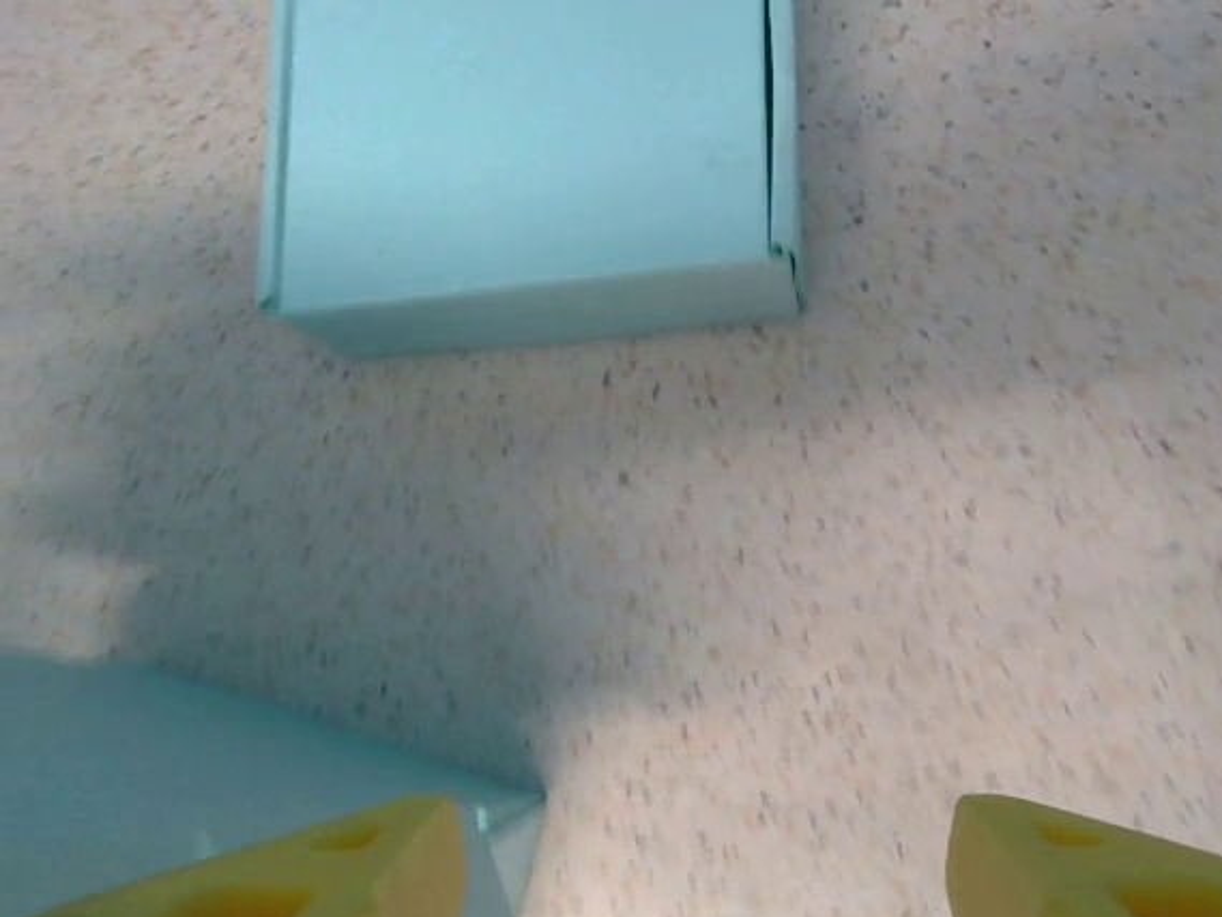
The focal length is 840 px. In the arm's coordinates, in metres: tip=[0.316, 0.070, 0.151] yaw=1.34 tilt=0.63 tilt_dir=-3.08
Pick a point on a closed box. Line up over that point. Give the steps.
Closed box: pixel (516, 172)
Spot straight below the gripper: (806, 721)
Error right in the picture ≈ -0.069 m
Error up in the picture ≈ 0.147 m
Picture right, in the arm's axes = (cos(yaw), sin(yaw)) = (cos(1.34), sin(1.34)) = (0.229, 0.973)
Picture up, in the arm's axes = (-sin(yaw), cos(yaw)) = (-0.973, 0.229)
Move = error right × picture right + error up × picture up = -0.069 × (0.229, 0.973) + 0.147 × (-0.973, 0.229) = (-0.159, -0.033) m
New position = tip + move = (0.316, 0.070) + (-0.159, -0.033) = (0.157, 0.037) m
Length of the move = √((-0.159)² + (-0.033)²) = 0.162 m
Lined up to begin with (within 0.02 m)? 0.162 ≥ 0.02, so no
